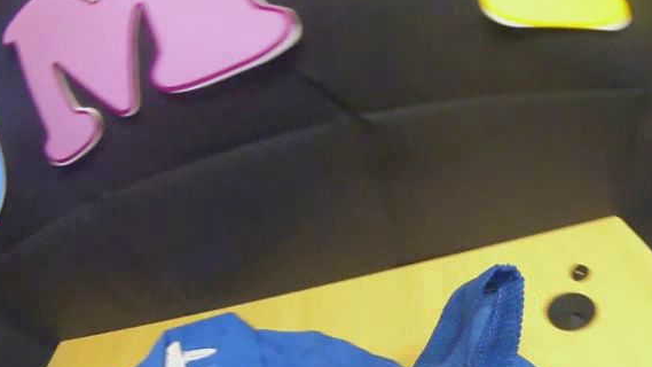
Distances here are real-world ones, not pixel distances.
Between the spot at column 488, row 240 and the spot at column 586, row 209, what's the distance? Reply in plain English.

It's about 13.8 centimeters.

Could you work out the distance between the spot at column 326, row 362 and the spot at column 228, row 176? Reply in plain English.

It's about 24.0 centimeters.

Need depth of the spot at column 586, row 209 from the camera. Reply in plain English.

The depth is 37.3 centimeters.

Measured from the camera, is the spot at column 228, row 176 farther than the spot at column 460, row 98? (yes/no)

yes

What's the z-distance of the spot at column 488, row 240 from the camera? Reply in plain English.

I'd say 41.0 centimeters.

